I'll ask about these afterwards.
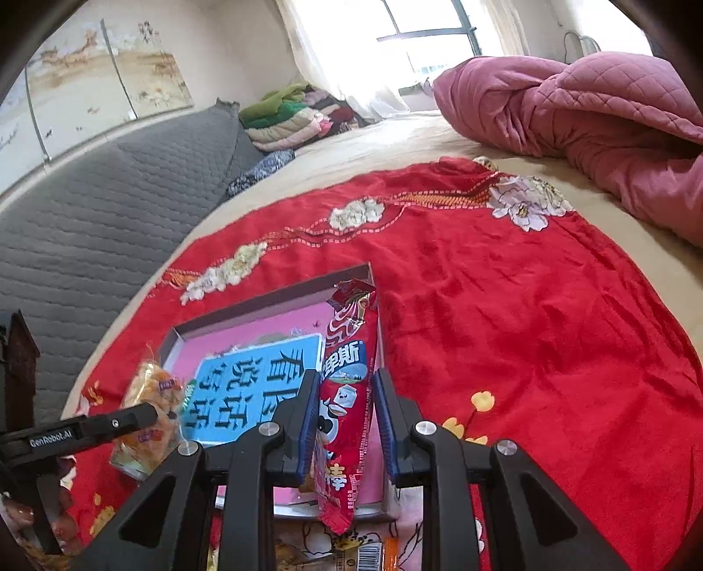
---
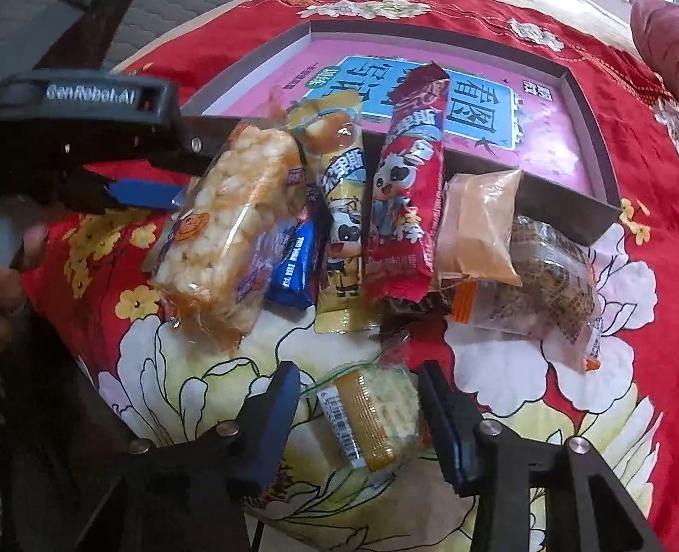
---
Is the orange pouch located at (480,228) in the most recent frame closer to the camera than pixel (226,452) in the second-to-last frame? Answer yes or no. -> no
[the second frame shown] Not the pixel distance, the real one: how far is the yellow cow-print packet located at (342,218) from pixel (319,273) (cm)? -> roughly 2.9 centimetres
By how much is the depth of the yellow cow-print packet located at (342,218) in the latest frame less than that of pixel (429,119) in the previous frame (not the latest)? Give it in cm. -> 88.4 centimetres
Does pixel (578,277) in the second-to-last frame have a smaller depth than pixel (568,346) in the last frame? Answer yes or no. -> no
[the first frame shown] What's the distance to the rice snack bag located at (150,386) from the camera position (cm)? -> roughly 16.7 centimetres
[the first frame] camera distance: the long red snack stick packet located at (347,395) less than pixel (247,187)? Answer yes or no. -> yes
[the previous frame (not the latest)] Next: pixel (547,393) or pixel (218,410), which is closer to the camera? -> pixel (547,393)
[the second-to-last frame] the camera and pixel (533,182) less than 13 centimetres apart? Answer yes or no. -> no
